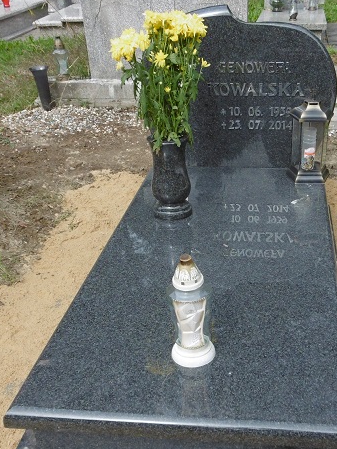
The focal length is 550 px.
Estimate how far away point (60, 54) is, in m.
4.562
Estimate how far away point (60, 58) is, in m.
4.562
